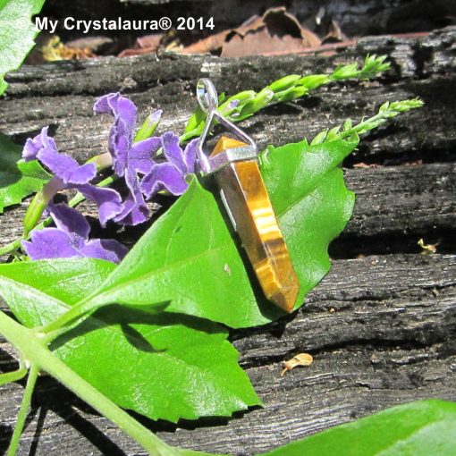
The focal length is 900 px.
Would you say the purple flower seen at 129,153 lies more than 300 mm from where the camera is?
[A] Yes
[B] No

B

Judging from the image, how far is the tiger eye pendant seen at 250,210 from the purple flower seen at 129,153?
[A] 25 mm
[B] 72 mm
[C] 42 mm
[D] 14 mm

A

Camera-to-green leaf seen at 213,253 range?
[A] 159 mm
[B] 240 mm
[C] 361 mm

A

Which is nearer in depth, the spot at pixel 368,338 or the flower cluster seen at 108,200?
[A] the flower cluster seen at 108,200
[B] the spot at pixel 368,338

A

